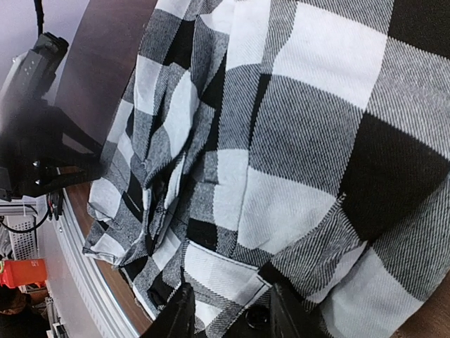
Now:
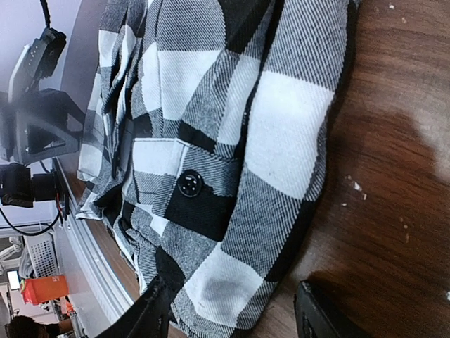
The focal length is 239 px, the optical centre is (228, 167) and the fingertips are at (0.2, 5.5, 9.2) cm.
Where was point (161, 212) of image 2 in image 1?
[219, 334]
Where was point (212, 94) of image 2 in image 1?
[322, 268]
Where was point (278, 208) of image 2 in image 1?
out of view
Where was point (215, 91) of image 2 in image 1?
[325, 267]
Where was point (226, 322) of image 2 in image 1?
out of view
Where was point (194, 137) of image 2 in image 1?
[279, 282]
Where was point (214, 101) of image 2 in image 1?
[321, 274]
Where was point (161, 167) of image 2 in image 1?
[225, 289]
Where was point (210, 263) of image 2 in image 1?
out of view
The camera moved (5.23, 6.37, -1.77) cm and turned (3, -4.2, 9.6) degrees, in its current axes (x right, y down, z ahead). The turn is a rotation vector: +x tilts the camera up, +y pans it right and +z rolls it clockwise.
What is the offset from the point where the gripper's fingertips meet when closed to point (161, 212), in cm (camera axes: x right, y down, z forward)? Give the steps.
In image 1: (219, 334)
Lens distortion: too large to triangulate
Depth by eye ≈ 12.1 cm
Right of the camera ≈ -3.5 cm
Down from the camera ≈ 2.4 cm
From the fingertips = (right, down, depth) - fingertips = (-3.5, 2.4, 12.1) - (0.2, 5.5, 9.2) = (-3.7, -3.1, 2.9) cm
Is that point where the fingertips would close? no
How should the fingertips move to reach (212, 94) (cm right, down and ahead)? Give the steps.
In image 1: (322, 268)
Lens distortion: large, but it has little effect on this depth
With the camera's turn undone = (322, 268) rotated by (-3, 4.2, -9.6) degrees = (363, 267)
Shift in y = 267 - 94 = 173 px
Pixels from centre = 267 - 167 = 100 px
Depth = (focal length · move down - pixels from centre · move ahead) / shift = (239 · 6.37 - 100 · (-1.77)) / 173 = (1522.43 - (-177)) / 173 = 1699.43 / 173 = 9.8 cm
Right of the camera = (x - centre x) · depth / focal length = (212 - 228) · 9.8 / 239 = -0.7 cm
Down from the camera = (y - centre y) · depth / focal length = (94 - 167) · 9.8 / 239 = -3.0 cm
From the fingertips = (right, down, depth) - fingertips = (-0.7, -3.0, 9.8) - (0.2, 5.5, 9.2) = (-0.9, -8.5, 0.6) cm
Is that point where the fingertips would close? no
